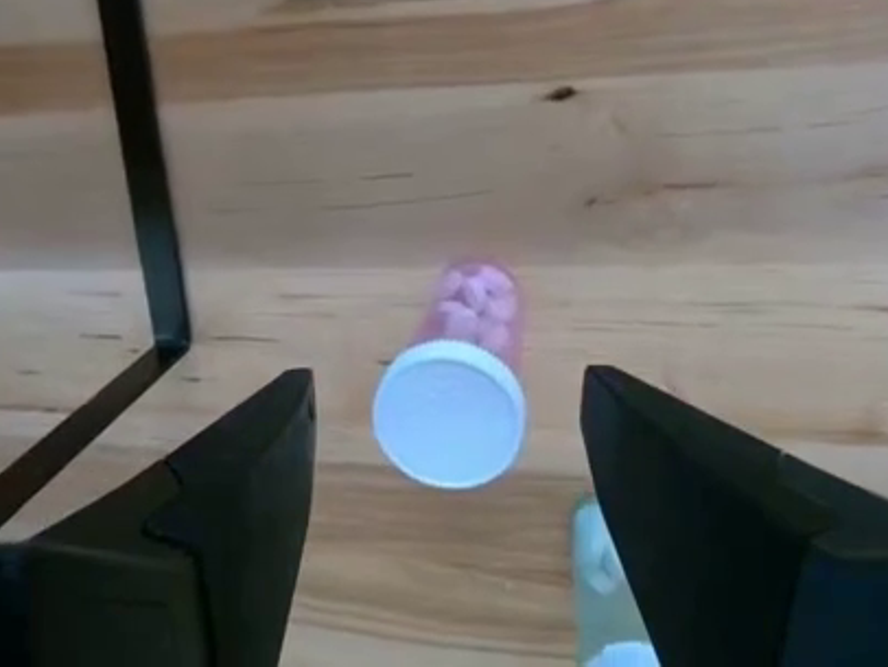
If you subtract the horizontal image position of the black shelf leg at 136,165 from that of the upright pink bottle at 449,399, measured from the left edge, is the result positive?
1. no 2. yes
2.
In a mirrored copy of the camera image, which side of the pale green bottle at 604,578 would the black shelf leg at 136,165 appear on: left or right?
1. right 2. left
1.
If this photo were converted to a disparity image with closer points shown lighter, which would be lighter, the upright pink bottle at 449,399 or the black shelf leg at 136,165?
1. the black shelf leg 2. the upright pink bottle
2.
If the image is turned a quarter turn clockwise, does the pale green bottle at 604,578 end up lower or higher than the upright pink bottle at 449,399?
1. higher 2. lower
2.
